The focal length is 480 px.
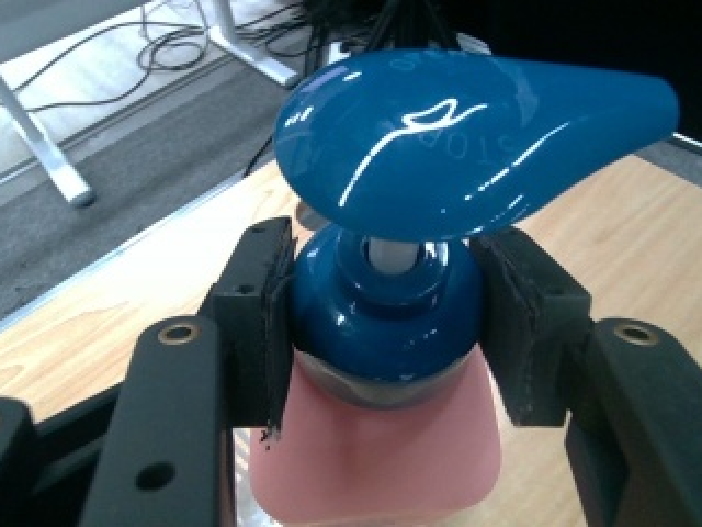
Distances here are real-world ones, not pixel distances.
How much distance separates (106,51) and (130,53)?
11.2 cm

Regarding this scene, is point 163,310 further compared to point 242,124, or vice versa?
point 242,124

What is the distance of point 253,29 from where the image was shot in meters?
1.875

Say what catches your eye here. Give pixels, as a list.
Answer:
- pink pump bottle [380,455]

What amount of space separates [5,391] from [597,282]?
44.0 centimetres

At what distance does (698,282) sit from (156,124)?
1.587 meters

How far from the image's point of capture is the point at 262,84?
166.6cm

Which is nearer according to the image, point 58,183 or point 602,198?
point 602,198

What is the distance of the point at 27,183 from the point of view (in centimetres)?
143.0

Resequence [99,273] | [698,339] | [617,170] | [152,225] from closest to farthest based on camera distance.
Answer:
1. [698,339]
2. [99,273]
3. [617,170]
4. [152,225]

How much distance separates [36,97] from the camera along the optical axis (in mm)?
1698

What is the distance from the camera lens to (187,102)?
1630 mm

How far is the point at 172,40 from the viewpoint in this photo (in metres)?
1.865

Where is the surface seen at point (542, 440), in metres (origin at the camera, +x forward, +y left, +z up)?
(0.295, -0.120, -0.110)

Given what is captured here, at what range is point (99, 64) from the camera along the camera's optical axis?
1.803m

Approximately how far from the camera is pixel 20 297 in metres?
1.189

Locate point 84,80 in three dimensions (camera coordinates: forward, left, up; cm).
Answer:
(174.4, 98.2, 67.5)

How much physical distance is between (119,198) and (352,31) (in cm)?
103.4
